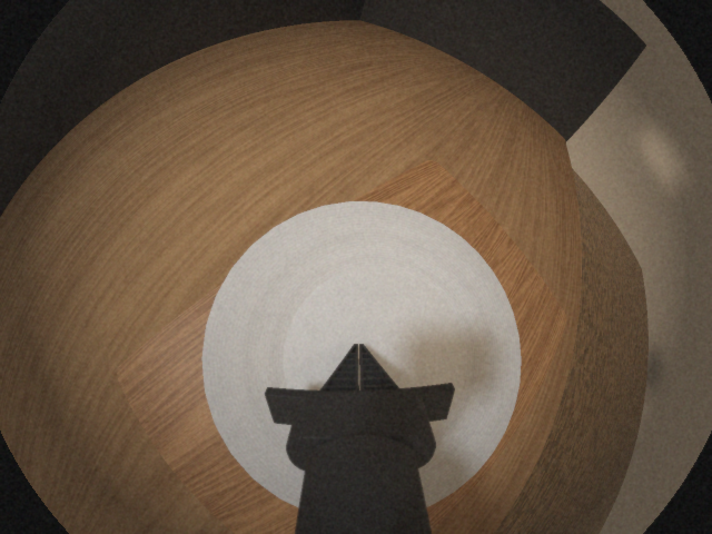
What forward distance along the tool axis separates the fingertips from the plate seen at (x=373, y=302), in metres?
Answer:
About 0.027 metres along the axis.
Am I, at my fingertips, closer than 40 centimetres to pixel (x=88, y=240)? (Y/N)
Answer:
Y
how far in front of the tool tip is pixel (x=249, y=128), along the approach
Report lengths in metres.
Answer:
Close to 0.122 metres.
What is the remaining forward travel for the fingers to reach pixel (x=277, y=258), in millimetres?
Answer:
23 millimetres.
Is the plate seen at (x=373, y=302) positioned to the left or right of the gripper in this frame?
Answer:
Right, that's it.
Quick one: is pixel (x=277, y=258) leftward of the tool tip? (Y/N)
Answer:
Y
